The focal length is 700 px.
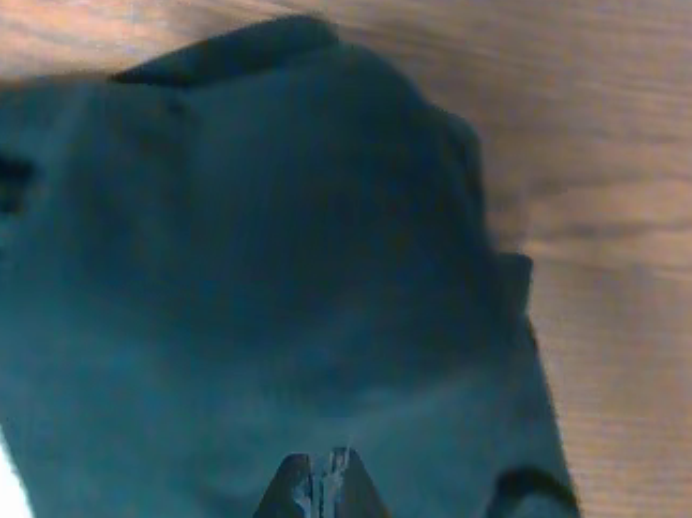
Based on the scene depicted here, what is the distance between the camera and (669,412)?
1.115 feet

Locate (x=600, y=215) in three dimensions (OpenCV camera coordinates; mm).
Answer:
(121, -21, 335)

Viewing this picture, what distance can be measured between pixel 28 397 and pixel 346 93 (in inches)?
5.61

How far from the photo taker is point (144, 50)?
0.295m

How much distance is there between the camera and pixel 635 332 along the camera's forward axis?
33.7cm

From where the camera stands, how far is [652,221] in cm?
34.0

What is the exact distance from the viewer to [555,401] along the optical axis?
32.9cm

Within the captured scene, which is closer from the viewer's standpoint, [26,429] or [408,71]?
[26,429]

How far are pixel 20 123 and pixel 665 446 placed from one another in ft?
1.047

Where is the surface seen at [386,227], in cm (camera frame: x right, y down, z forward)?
(1.3, -1.0, 21.9)

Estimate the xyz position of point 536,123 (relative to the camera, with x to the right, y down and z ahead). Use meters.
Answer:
(0.090, -0.064, 0.329)

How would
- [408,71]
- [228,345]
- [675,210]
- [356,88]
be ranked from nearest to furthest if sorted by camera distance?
1. [228,345]
2. [356,88]
3. [408,71]
4. [675,210]

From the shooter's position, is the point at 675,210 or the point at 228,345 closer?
the point at 228,345

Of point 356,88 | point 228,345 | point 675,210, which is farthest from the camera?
point 675,210

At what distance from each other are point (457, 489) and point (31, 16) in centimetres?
25.4

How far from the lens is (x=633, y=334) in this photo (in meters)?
0.337

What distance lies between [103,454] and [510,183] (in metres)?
0.212

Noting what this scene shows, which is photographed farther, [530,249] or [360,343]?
[530,249]

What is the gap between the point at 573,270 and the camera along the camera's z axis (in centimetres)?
33.2

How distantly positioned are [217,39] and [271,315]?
14.7 cm

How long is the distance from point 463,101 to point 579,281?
101 mm

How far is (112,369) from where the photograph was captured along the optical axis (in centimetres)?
20.8

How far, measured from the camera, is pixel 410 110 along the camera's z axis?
23.8 cm
